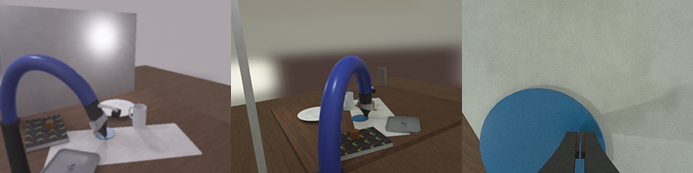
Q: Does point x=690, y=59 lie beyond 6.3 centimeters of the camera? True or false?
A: true
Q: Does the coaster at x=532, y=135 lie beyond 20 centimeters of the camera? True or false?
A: false
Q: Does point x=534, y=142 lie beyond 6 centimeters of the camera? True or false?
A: true
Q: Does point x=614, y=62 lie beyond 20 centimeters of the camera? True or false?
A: false
